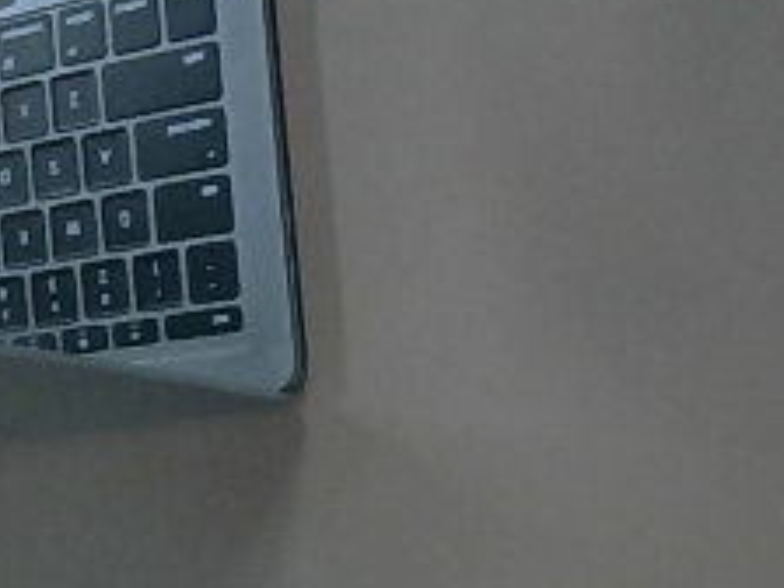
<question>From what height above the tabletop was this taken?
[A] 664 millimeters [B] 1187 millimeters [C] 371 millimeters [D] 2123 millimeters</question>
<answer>C</answer>
